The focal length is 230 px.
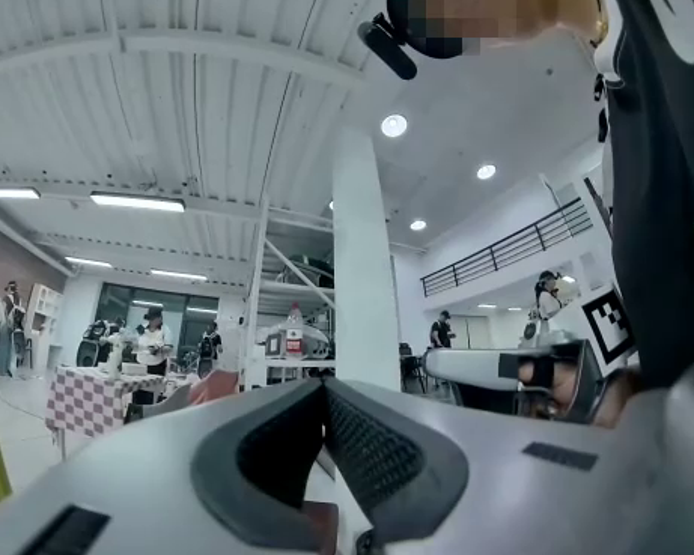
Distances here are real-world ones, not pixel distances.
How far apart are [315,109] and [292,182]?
0.981m

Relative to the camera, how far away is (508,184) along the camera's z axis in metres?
5.903

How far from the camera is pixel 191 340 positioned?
4.423 m

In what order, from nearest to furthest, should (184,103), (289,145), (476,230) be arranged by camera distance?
(184,103), (289,145), (476,230)

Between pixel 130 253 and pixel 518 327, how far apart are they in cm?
1210.5

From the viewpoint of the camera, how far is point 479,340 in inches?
330.88

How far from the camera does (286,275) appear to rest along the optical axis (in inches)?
56.57

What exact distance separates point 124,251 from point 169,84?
3965 mm

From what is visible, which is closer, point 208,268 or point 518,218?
point 208,268

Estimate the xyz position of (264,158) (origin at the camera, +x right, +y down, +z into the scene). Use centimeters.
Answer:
(-84.1, -124.5, 208.7)

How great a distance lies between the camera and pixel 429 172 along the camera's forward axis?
549.2 cm

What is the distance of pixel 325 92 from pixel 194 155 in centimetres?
148.9

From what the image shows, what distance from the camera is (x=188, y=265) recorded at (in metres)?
4.053

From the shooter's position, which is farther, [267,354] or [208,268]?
[208,268]

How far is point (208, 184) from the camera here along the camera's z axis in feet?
7.514

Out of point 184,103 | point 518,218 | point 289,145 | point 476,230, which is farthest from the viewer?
point 476,230

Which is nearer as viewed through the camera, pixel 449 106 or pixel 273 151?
pixel 273 151

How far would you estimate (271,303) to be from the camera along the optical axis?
1669 millimetres

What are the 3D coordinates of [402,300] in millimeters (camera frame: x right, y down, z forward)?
(1931, 783, 7847)

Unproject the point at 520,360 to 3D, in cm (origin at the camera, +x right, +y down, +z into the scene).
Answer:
(13.5, 6.4, 15.3)

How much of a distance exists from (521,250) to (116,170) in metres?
8.593

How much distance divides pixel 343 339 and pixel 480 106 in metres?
5.335

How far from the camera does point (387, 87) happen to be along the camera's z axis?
133.6cm
